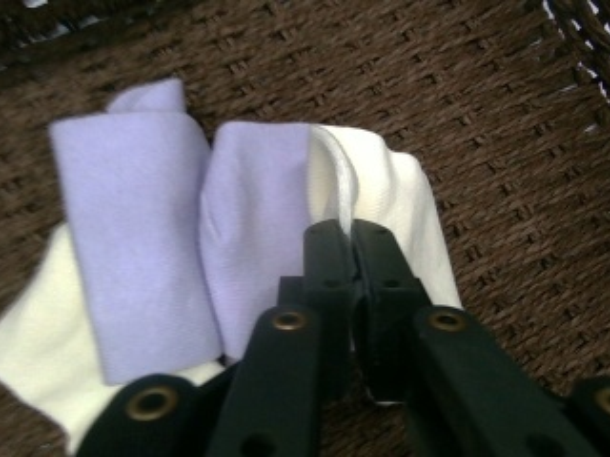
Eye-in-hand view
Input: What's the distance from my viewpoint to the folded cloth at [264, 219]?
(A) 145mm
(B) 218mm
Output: (A) 145mm
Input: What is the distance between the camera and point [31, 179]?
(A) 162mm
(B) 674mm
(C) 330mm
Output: (A) 162mm
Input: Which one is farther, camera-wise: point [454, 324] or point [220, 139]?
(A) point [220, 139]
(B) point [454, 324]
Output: (A) point [220, 139]
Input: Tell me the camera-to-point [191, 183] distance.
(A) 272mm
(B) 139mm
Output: (B) 139mm
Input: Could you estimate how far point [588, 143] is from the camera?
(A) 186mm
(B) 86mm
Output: (A) 186mm
